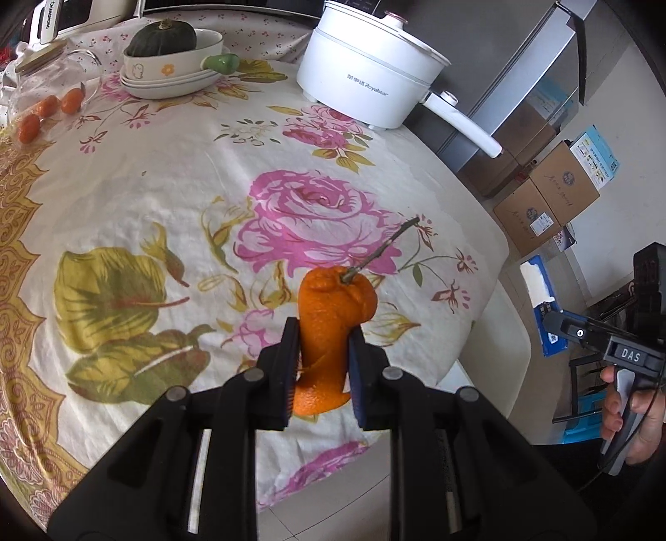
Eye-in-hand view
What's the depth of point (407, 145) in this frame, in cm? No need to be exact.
40
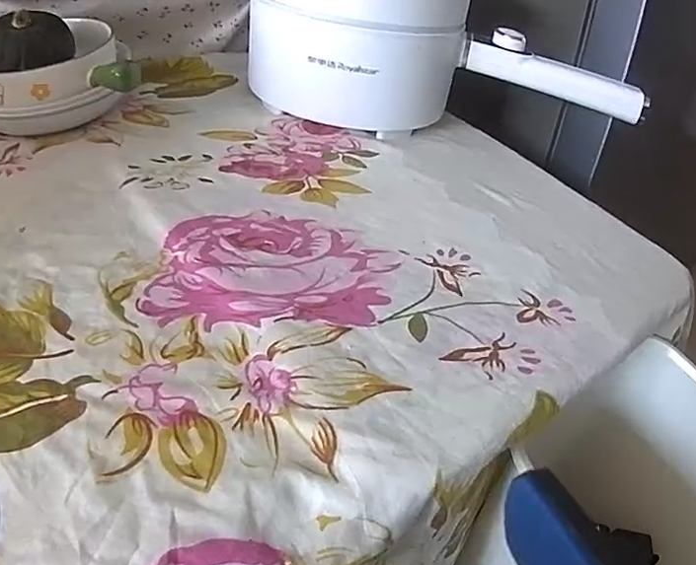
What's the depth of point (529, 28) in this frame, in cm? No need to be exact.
69
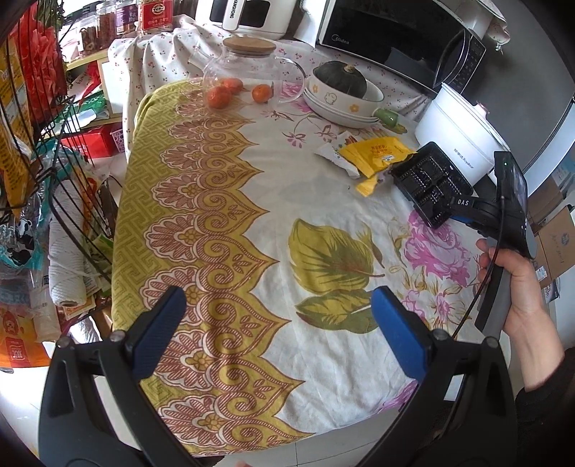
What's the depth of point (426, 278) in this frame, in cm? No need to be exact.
25
